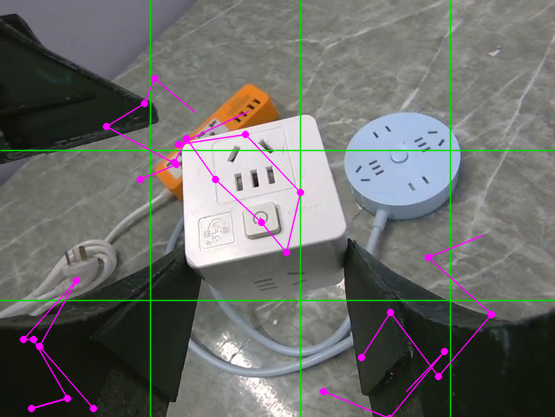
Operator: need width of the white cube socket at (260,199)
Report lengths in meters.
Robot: 0.06 metres
